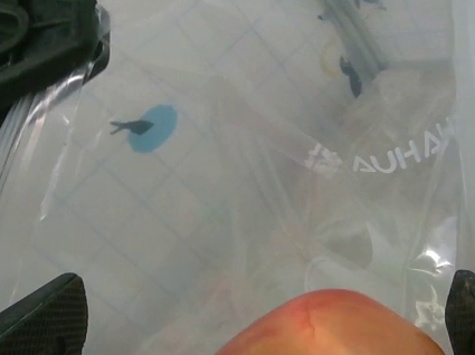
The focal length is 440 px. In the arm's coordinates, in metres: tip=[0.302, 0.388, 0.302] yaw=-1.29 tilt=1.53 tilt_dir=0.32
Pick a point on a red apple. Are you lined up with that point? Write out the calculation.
Red apple: pixel (331, 351)
Spot straight below the gripper: below the picture
Offset right in the picture ≈ 0.009 m
Offset up in the picture ≈ -0.011 m (measured parallel to the ground, though from here the point appears above the landing spot)
Picture right, in the arm's axes = (cos(yaw), sin(yaw)) = (cos(-1.29), sin(-1.29)) = (0.277, -0.961)
Picture up, in the arm's axes = (-sin(yaw), cos(yaw)) = (0.961, 0.277)
Move = offset right * picture right + offset up * picture up = 0.009 * (0.277, -0.961) + (-0.011) * (0.961, 0.277) = (-0.008, -0.012) m
Goal = tip + move = (0.302, 0.388) + (-0.008, -0.012) = (0.294, 0.376) m
Distance to move = sqrt((-0.008)^2 + (-0.012)^2) = 0.014 m
Lined up (within 0.02 m)? 0.014 < 0.02, so yes
